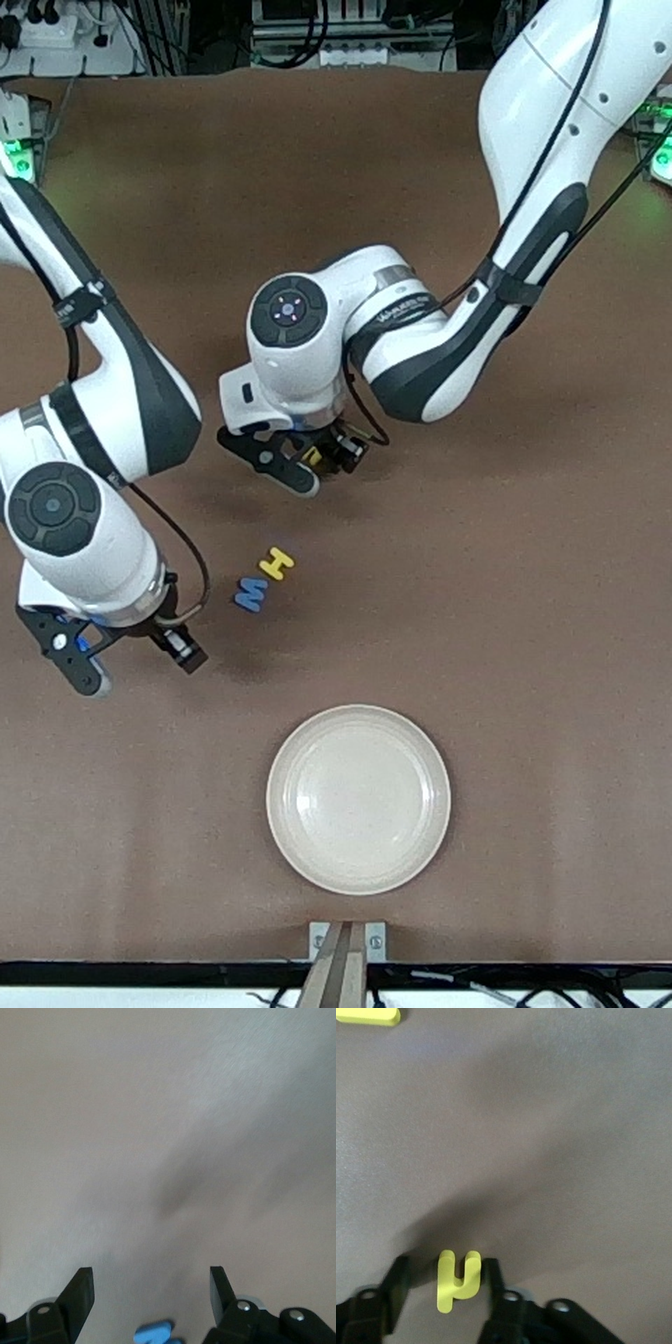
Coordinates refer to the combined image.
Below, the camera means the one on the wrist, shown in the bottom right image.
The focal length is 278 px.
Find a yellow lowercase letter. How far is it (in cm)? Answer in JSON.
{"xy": [458, 1280], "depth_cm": 15.2}
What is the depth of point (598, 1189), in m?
0.145
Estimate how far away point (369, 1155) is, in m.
0.143
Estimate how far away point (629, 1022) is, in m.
0.130
